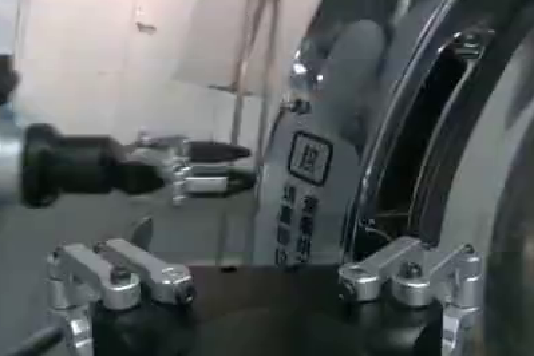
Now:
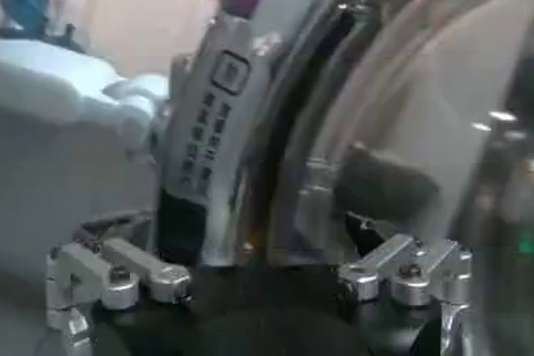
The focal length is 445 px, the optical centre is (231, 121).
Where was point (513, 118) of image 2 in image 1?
out of view
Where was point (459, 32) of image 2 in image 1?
out of view
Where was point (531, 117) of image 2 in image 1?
out of view
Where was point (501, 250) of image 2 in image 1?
out of view
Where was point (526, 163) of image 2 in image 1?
out of view
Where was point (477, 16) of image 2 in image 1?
out of view
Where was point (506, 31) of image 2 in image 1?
out of view
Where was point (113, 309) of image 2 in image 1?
on the gripper
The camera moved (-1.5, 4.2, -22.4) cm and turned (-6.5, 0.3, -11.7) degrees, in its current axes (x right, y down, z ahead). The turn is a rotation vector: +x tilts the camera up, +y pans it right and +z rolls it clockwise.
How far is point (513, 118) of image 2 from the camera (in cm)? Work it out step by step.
Match in image 1: out of view, so can't triangulate
Depth ≈ 21.5 cm
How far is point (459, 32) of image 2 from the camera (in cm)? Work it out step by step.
Match in image 1: out of view, so can't triangulate
Depth ≈ 20.1 cm
